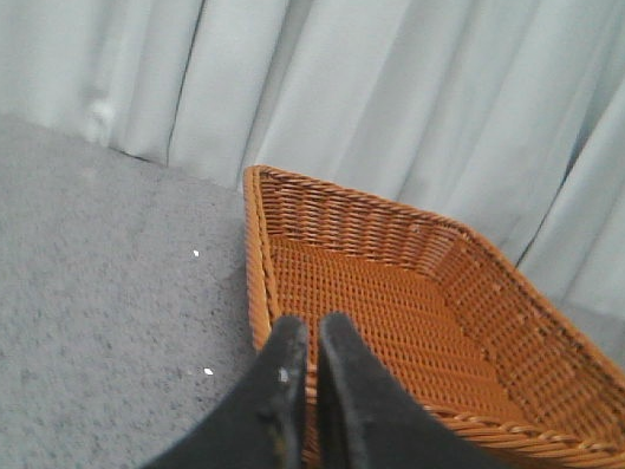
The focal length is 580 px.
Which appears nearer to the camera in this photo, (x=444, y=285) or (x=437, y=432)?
(x=437, y=432)

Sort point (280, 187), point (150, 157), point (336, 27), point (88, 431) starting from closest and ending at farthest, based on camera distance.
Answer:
point (88, 431) → point (280, 187) → point (336, 27) → point (150, 157)

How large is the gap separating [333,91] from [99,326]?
37.1 cm

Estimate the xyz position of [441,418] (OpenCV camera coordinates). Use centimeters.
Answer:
(5.4, 7.7, 24.8)

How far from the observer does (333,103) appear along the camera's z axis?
0.619 meters

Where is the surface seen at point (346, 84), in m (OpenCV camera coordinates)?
(0.036, -0.158, 0.611)

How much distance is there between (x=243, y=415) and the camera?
0.247ft

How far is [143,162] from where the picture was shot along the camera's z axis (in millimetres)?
635

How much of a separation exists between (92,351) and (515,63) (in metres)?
0.499

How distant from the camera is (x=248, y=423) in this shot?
7.3 centimetres

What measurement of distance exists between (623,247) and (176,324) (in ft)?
1.883

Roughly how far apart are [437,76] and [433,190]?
131 millimetres

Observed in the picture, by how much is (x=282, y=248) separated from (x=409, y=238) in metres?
0.134

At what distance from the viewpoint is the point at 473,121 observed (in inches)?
25.51

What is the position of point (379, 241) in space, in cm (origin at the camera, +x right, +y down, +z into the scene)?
(6.5, 0.7, 56.3)

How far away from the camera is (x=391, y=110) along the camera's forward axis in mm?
628

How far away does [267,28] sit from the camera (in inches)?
22.90

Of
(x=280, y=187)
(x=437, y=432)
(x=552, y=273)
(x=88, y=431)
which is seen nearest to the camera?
(x=437, y=432)

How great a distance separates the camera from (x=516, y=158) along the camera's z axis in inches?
24.68

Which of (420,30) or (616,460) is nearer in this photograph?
(616,460)

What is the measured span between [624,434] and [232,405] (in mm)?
335

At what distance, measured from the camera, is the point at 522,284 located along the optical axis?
473 mm

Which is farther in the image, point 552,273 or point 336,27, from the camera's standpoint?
point 552,273
